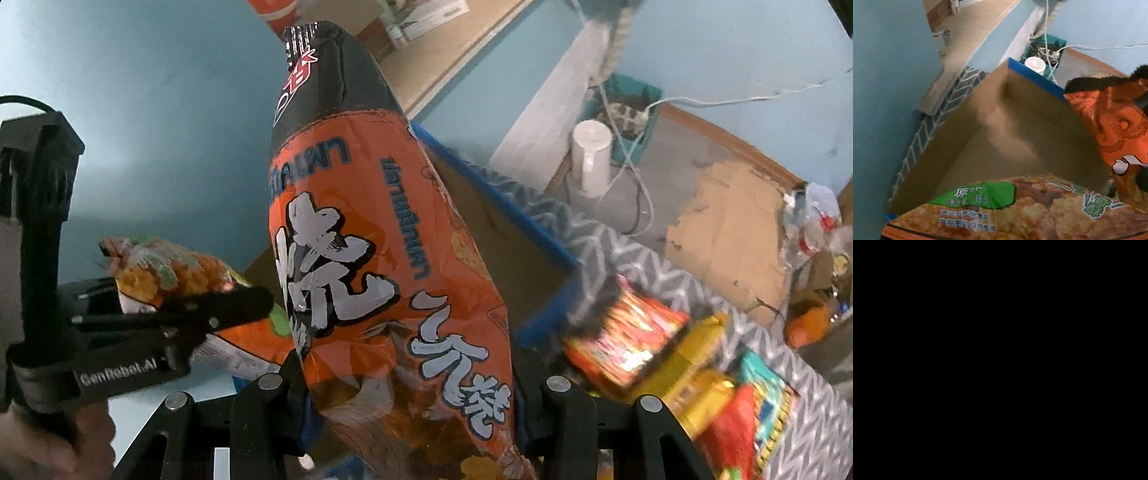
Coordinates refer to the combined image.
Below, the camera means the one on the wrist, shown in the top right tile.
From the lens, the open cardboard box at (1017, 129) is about 33.6 centimeters away.
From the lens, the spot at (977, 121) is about 30.8 centimeters away.
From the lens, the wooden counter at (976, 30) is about 41.1 centimeters away.
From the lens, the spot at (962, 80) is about 38.2 centimeters away.
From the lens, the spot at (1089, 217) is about 5.7 centimeters away.
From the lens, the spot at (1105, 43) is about 106.9 centimeters away.
